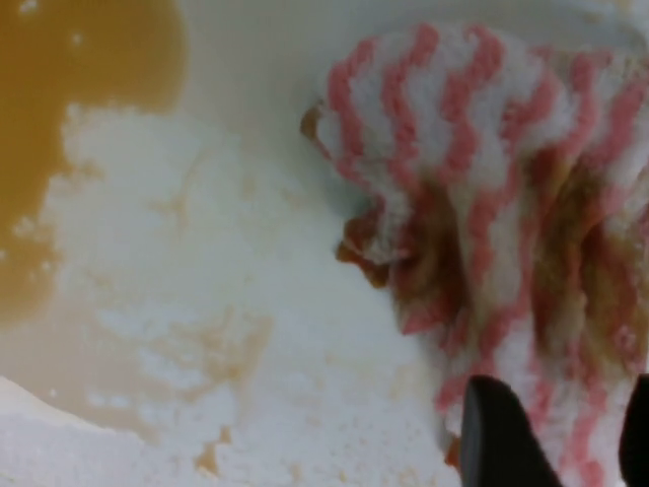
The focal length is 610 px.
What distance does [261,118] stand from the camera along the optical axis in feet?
0.507

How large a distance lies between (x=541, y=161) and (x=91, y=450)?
0.150m

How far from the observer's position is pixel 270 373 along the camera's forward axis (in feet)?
0.562

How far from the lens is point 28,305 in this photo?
0.179 meters

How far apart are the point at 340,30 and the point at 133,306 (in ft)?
0.307

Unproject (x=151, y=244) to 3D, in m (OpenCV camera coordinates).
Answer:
(-0.045, -0.002, 0.169)

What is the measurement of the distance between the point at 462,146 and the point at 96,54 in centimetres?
9.7

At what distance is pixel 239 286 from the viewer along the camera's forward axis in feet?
0.553

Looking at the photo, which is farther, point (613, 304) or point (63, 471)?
point (63, 471)

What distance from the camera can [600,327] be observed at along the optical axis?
0.466 ft

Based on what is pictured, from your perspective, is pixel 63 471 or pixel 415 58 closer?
pixel 415 58

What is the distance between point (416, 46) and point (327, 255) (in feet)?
0.189

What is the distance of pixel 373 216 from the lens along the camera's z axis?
0.507ft

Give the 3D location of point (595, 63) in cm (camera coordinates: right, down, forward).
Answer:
(6.1, -4.1, 13.5)

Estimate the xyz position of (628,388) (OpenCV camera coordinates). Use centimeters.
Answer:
(7.2, 3.2, 14.2)

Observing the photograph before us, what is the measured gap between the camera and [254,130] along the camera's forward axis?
0.155 meters

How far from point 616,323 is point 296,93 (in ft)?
0.306

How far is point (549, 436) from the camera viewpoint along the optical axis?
0.136 meters

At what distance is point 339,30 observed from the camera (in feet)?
0.497

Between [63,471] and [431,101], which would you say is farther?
[63,471]

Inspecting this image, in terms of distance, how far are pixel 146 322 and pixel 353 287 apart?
0.196 feet
